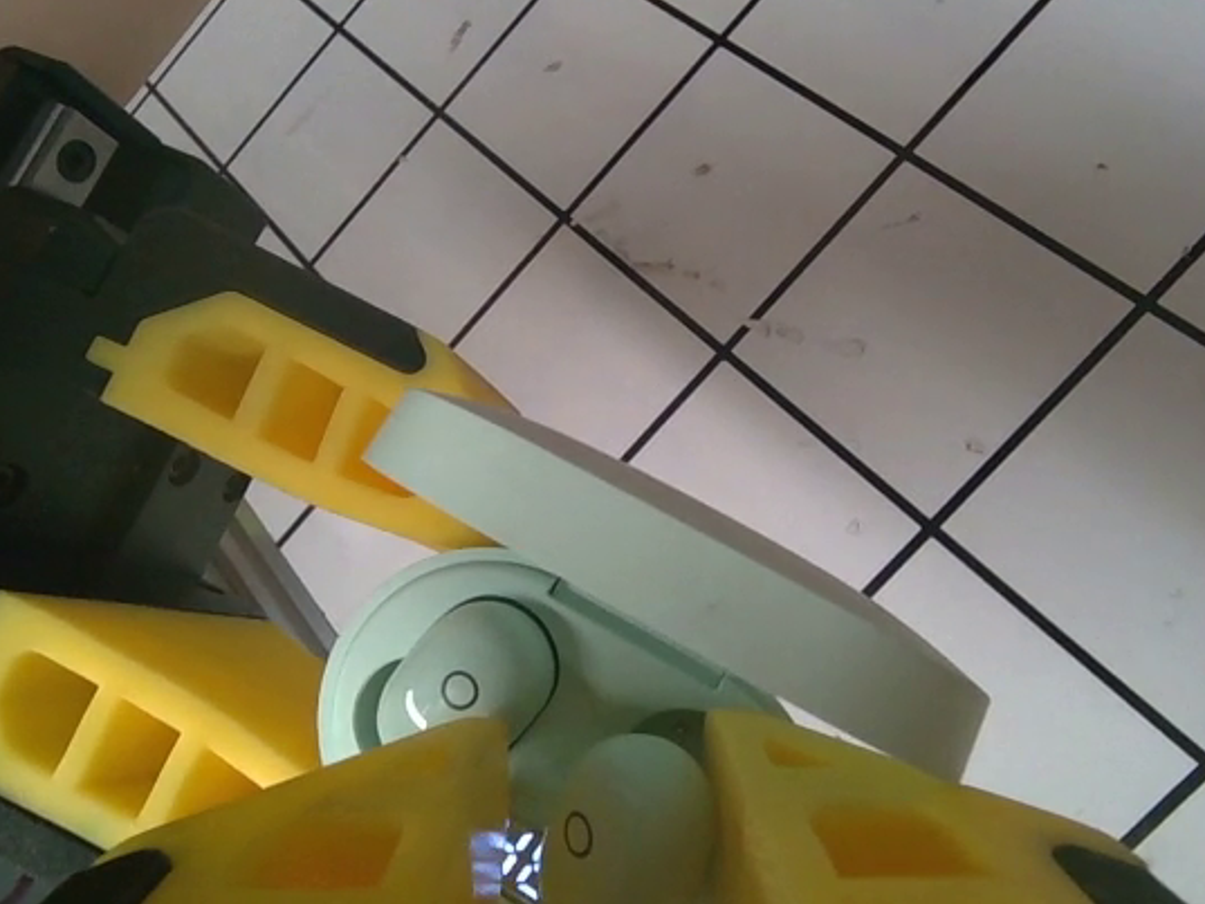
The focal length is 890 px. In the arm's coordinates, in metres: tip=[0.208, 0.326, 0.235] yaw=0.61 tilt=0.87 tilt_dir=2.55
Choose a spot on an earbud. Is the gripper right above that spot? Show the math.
Earbud: pixel (485, 660)
Where the gripper would land: (606, 760)
Offset right in the image ≈ -0.010 m
Offset up in the image ≈ 0.010 m
Image right, in the arm's axes = (cos(yaw), sin(yaw)) = (cos(0.61), sin(0.61)) = (0.820, 0.573)
Image up, in the arm's axes = (-sin(yaw), cos(yaw)) = (-0.573, 0.820)
Move = offset right · image right + offset up · image up = -0.010 · (0.820, 0.573) + 0.010 · (-0.573, 0.820) = (-0.014, 0.002) m
Target = tip + move = (0.208, 0.326) + (-0.014, 0.002) = (0.194, 0.328) m
Length of the move = √((-0.014)² + 0.002²) = 0.014 m
Lined up (within 0.02 m)? 0.014 < 0.02, so yes
